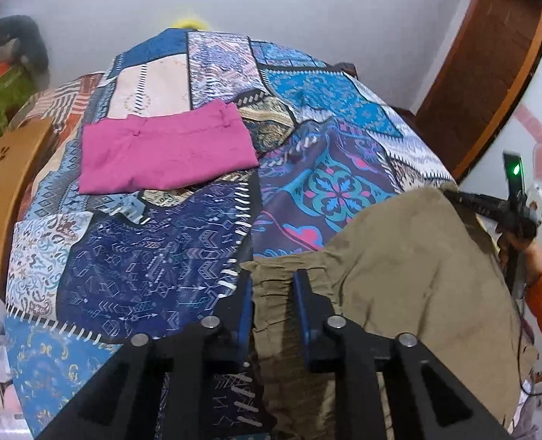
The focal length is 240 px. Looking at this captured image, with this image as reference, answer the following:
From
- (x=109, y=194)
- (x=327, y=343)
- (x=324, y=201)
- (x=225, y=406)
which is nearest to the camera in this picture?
(x=327, y=343)

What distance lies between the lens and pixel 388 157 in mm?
288

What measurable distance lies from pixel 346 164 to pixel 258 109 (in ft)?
0.650

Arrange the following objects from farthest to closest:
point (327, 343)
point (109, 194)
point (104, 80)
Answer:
point (104, 80) > point (109, 194) > point (327, 343)

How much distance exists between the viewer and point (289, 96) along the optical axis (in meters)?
0.426

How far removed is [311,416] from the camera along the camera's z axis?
79mm

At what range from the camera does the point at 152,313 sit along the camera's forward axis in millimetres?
172

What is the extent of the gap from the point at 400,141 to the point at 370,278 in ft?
1.273

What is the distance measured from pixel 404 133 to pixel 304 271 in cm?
45.3

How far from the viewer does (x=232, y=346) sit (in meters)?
0.069

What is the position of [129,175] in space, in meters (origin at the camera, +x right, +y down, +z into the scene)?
(-0.191, -0.060, 0.272)

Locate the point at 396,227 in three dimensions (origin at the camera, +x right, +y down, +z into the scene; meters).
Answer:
(0.099, 0.006, 0.166)

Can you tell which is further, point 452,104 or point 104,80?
point 452,104

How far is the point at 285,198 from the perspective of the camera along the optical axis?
197 millimetres

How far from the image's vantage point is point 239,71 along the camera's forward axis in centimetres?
44.2

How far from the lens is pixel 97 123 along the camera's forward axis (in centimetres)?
30.8

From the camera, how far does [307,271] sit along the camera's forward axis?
124 millimetres

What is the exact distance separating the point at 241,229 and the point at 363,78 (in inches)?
77.15

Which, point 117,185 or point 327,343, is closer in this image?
point 327,343

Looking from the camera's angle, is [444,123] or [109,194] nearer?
[109,194]

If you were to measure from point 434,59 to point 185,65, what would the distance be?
7.792 ft

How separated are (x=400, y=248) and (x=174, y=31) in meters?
0.733

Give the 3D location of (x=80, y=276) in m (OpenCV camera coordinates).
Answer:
(-0.180, 0.054, 0.162)
